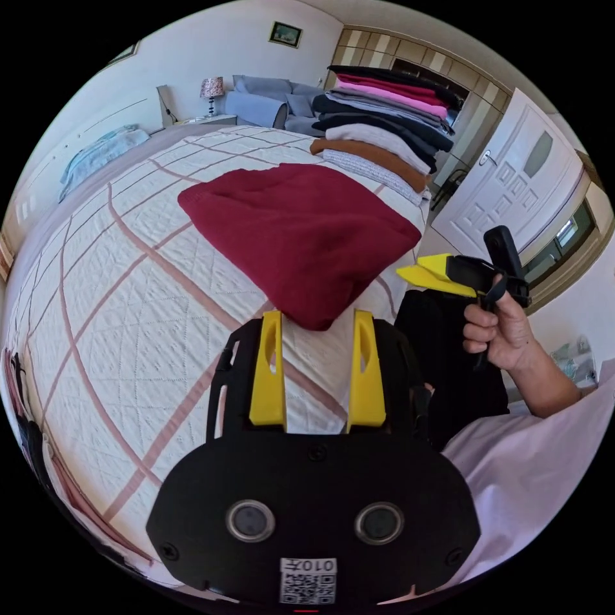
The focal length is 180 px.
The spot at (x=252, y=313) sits 8 in from the camera.
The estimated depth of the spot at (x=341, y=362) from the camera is 8 in.
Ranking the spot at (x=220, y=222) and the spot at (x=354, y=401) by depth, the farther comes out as the spot at (x=220, y=222).
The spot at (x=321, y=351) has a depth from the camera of 8 in.
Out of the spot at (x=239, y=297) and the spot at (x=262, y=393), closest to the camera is the spot at (x=262, y=393).
